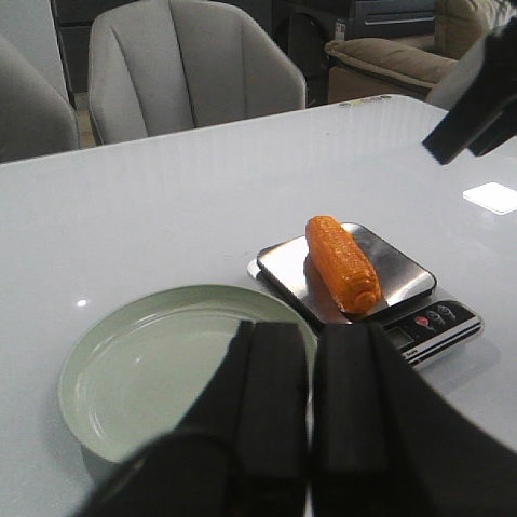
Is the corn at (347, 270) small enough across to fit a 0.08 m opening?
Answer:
yes
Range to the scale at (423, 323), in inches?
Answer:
18.6 in
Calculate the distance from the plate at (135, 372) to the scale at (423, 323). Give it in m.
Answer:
0.248 m
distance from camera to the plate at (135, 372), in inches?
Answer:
16.9 in
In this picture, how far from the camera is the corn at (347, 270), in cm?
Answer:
44.6 cm
